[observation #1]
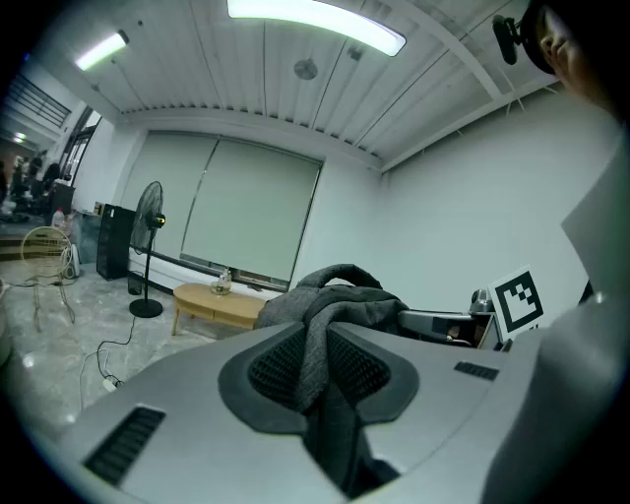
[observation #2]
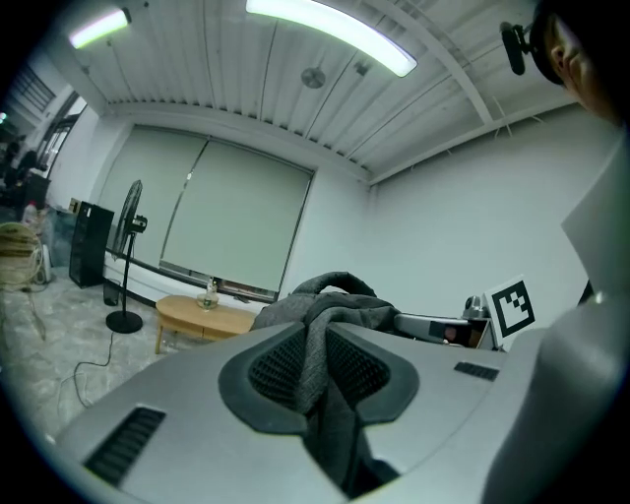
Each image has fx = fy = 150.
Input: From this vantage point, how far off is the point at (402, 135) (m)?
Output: 1.68
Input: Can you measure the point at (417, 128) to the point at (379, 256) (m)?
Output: 2.01
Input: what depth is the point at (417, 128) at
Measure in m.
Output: 1.47
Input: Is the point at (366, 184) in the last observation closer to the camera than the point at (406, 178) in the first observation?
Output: no
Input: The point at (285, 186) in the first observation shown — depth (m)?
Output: 2.49
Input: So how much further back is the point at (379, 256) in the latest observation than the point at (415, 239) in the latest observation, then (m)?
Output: 0.54
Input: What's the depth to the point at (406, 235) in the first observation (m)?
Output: 1.95
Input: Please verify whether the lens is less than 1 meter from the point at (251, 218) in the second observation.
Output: no
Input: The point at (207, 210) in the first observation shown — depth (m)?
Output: 2.16
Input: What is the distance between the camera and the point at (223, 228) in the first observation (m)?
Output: 2.26
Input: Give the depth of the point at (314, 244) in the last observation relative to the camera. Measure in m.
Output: 2.46
